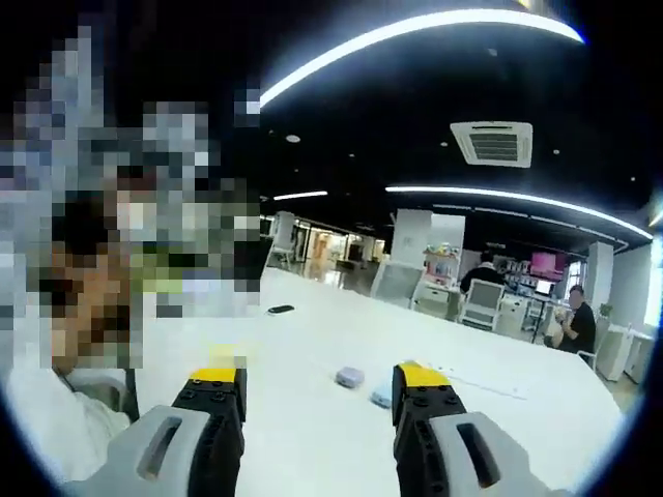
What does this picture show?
A wide-angle view of a white table in an office with a dark ceiling and bright strip lights, with two gripper fingers with yellow tips in the foreground, a few small objects on the table, people seated in the background, and a pixelated area on the left.

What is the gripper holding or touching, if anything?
Nothing is held between its fingers.

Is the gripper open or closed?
It is open.

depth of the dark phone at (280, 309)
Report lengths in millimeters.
760 millimeters

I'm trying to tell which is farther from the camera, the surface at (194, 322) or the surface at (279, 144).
the surface at (279, 144)

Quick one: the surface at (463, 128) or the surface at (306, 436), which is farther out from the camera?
the surface at (463, 128)

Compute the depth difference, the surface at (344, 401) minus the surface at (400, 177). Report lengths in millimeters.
-3327 millimeters

